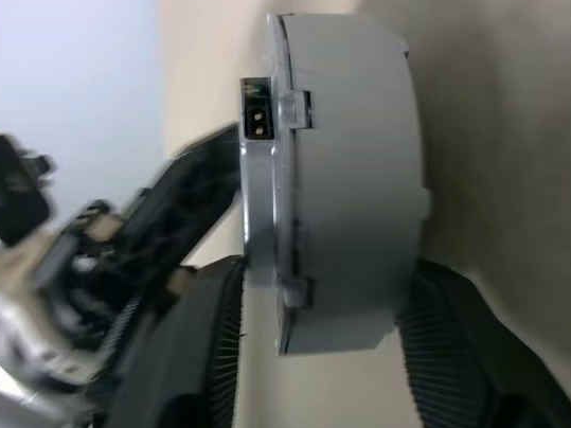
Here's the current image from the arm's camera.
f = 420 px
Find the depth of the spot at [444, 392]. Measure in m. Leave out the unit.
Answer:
0.070
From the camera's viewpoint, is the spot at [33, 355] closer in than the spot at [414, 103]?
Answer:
no
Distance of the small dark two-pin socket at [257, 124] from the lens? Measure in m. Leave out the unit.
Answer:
0.092
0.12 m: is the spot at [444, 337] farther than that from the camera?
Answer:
no
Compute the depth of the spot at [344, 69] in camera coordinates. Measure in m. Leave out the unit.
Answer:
0.083
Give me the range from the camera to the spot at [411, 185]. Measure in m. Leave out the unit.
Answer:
0.077
